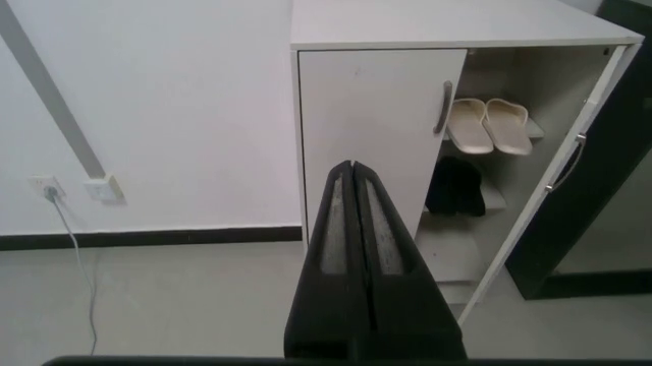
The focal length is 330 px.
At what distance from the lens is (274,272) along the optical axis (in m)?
1.112

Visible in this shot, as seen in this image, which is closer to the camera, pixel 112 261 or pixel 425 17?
pixel 425 17

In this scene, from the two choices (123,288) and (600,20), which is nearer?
(600,20)

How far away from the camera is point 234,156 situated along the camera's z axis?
0.944m

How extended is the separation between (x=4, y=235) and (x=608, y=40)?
1.700 meters

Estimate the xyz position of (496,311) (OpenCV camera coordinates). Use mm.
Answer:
(536, 388, 1030)

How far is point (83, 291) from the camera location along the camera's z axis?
106.1cm

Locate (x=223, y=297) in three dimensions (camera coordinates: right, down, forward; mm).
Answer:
(-322, 348, 1050)

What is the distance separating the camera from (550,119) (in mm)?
673

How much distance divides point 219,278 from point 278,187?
14.44 inches

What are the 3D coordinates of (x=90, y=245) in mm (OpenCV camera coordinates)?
(-832, 204, 1163)

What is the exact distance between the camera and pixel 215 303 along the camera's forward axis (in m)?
1.034

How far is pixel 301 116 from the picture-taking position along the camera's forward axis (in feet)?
1.759

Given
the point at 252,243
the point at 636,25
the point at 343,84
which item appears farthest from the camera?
the point at 252,243

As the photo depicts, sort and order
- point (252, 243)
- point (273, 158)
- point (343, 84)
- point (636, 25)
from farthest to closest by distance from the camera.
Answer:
point (252, 243) > point (273, 158) > point (636, 25) > point (343, 84)

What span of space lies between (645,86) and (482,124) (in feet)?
0.971

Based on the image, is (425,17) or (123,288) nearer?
(425,17)

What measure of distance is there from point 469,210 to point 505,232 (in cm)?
12.7

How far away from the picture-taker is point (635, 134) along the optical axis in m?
0.646

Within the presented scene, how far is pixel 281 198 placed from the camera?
1075 mm

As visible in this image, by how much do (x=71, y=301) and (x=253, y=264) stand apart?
57.2cm

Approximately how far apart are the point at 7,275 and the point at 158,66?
3.124 ft

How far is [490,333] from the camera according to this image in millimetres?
983
